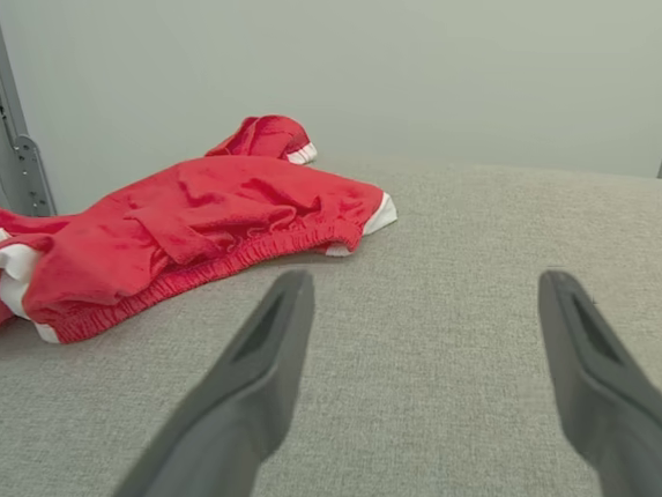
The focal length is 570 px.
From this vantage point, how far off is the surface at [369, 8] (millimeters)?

752 millimeters.

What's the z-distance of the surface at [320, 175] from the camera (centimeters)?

41.7 centimeters.

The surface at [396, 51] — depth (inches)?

30.4 inches.

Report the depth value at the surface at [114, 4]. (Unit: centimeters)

81.2 centimeters.

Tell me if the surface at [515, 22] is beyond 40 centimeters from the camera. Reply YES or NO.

YES.

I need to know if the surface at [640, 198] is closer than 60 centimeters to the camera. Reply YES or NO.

YES.

